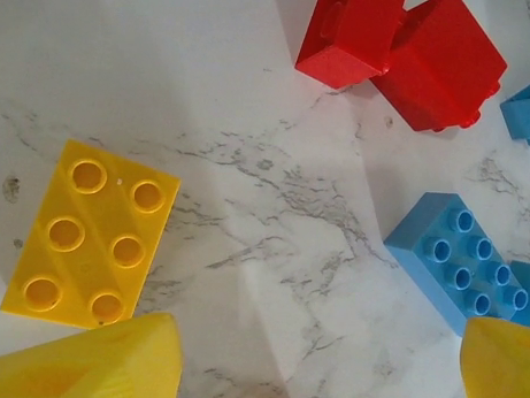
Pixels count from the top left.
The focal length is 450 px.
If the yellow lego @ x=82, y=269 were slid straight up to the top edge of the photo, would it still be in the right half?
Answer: no
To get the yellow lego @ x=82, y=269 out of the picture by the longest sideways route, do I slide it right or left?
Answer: right
